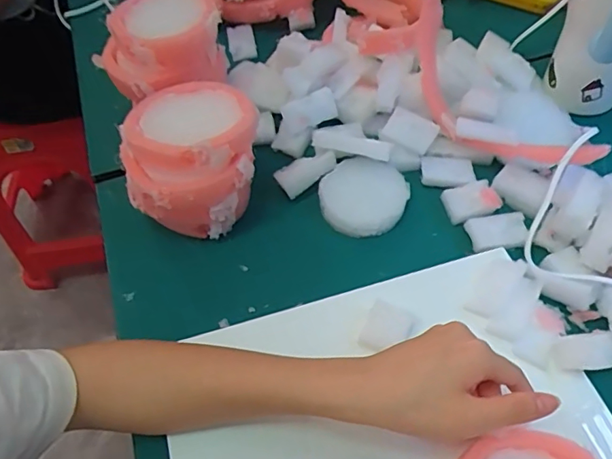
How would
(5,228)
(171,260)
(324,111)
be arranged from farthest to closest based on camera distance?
(5,228) → (324,111) → (171,260)

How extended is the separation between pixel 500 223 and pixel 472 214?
0.02m

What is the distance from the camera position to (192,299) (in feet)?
1.43

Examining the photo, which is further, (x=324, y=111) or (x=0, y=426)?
(x=324, y=111)

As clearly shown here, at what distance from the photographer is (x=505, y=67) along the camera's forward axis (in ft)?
1.76

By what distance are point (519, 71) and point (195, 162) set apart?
0.35 metres

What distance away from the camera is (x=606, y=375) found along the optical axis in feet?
1.25

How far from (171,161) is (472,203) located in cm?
26.1

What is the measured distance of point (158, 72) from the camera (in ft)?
1.55

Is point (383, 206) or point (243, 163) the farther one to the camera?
point (383, 206)

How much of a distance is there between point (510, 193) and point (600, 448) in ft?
0.74

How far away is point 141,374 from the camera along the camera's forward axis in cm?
33.6

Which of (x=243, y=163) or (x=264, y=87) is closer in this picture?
(x=243, y=163)

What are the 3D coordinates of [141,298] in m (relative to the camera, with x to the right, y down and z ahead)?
(-0.141, 0.059, 0.443)

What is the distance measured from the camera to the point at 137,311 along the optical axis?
43.7 cm

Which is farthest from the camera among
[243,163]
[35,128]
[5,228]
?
[5,228]

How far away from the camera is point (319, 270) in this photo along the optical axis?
1.437 ft

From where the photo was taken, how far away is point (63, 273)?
128.9cm

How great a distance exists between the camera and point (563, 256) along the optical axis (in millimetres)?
423

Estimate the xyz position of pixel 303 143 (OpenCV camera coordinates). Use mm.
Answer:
(-2, -86, 520)

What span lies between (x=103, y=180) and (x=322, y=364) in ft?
1.02

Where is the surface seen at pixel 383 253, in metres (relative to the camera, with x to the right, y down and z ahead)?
(0.067, 0.021, 0.448)

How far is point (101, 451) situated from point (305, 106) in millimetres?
951
